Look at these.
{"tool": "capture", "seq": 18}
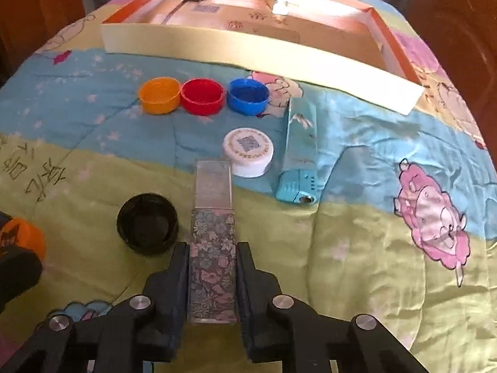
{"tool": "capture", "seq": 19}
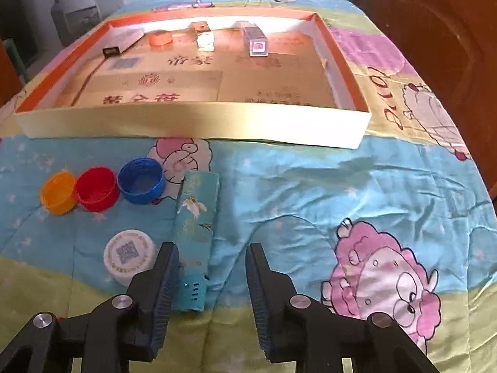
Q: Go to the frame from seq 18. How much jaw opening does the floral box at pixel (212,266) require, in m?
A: Maybe 0.020 m.
